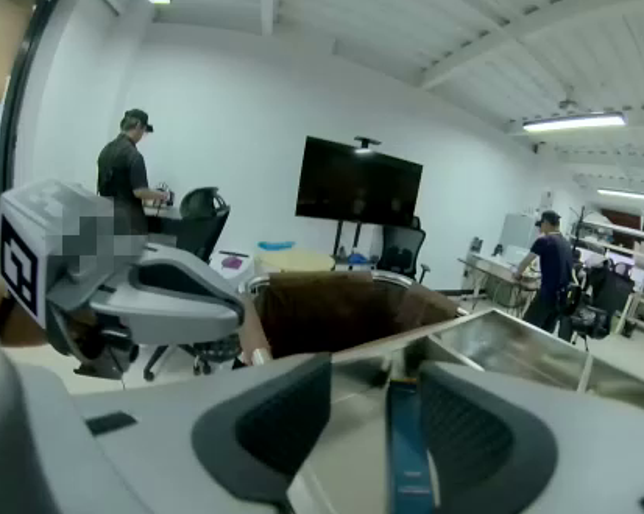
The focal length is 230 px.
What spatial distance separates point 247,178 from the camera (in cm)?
237.7

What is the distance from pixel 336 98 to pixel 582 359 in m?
2.76

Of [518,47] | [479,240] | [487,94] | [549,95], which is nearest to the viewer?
[518,47]

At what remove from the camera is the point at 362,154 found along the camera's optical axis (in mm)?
2092

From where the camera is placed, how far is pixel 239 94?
6.934ft

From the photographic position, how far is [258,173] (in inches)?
93.52

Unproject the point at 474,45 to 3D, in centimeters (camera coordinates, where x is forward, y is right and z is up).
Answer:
(133.5, 125.3, 190.0)

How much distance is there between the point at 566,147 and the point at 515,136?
1.07 metres

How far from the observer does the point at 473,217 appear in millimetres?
2817

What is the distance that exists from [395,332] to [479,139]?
10.609ft

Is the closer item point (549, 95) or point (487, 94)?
point (549, 95)

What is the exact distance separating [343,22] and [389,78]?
2.659 ft

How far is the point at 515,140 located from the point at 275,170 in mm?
3489

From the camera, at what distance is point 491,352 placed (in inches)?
15.51

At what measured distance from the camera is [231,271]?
2.13m

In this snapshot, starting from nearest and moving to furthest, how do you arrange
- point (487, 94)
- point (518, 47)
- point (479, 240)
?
point (518, 47) < point (487, 94) < point (479, 240)

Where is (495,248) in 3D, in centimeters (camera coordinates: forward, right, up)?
(294.5, 259.0, 10.1)

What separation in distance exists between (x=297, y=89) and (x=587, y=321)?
12.721ft

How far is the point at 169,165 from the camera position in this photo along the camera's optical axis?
222.3 centimetres

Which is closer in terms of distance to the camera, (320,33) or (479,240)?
(320,33)

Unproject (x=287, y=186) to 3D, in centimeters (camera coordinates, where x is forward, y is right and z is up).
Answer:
(245.0, -37.4, 73.6)

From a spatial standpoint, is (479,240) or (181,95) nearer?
(181,95)

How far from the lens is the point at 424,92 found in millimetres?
2279
